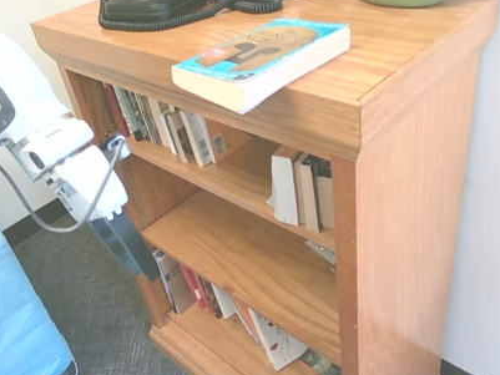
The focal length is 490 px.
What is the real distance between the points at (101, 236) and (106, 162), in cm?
15.7
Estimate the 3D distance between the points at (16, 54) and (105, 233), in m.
0.25
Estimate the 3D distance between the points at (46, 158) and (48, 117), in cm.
7.5
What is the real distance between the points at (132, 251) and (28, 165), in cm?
15.5
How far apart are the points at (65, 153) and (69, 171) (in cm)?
2.5
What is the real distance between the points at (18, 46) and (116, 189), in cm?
21.8
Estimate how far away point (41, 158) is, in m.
0.51
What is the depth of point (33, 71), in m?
0.57
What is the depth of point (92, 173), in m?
0.51
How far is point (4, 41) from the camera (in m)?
0.56
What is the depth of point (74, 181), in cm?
50.6
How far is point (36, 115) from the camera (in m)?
0.56
